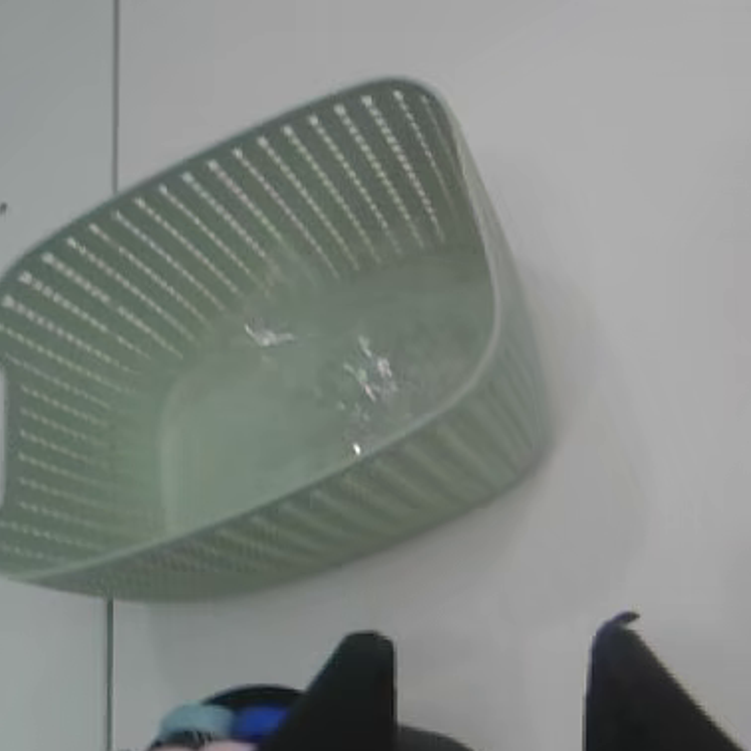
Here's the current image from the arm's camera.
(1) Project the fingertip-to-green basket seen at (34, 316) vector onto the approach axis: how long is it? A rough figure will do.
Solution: Around 30cm.
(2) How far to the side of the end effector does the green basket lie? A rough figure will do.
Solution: 19cm to the left.
